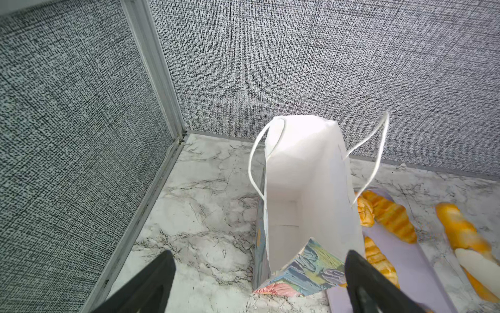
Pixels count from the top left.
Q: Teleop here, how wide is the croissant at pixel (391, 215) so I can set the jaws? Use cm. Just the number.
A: 6.6
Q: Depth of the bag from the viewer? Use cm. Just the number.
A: 38.6
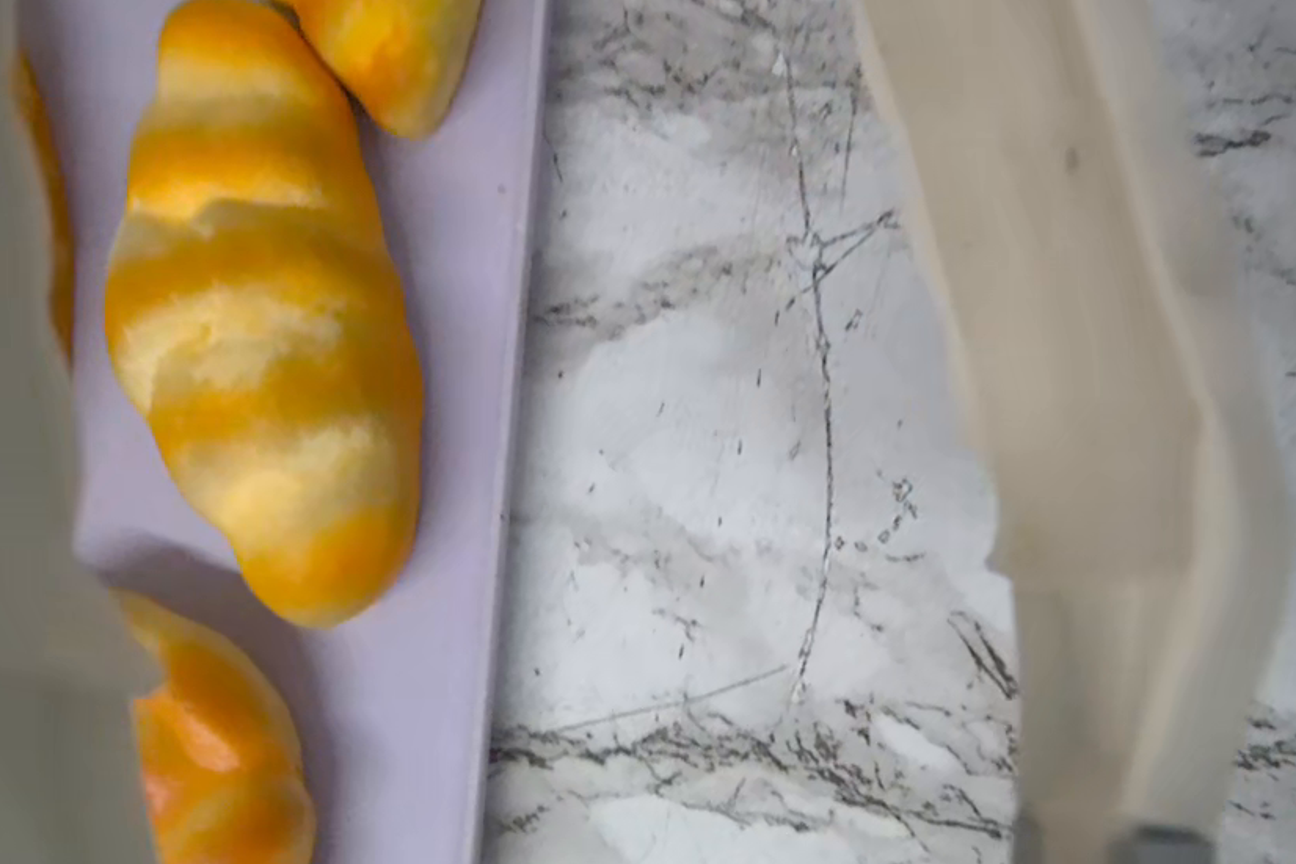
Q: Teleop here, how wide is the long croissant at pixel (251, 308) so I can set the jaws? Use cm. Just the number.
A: 5.9
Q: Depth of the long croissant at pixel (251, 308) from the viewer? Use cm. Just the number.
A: 21.1
